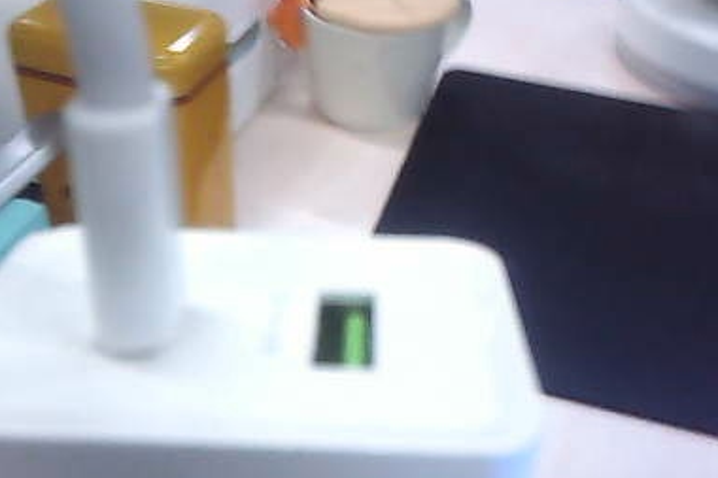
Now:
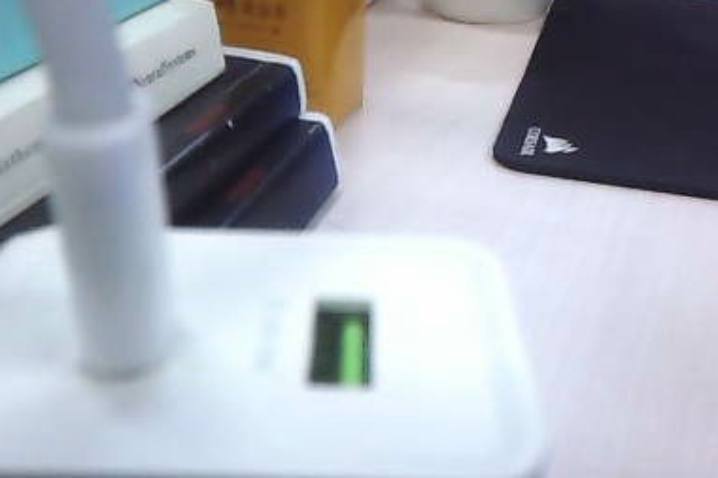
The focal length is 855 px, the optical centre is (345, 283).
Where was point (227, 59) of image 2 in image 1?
hidden
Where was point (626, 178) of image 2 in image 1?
hidden
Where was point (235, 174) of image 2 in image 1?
hidden
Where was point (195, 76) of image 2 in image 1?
hidden
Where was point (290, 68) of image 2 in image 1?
hidden
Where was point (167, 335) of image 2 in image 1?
moved
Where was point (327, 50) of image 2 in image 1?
hidden
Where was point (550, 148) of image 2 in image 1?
hidden
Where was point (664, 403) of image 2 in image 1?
out of view
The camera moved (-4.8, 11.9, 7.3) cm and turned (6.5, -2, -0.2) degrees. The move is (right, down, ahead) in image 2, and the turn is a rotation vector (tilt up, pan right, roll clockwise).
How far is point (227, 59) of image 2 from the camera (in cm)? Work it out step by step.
In image 1: hidden, so can't triangulate
Estimated depth ≈ 29.2 cm
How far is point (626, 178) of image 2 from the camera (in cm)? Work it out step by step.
In image 1: hidden, so can't triangulate
Estimated depth ≈ 32.7 cm
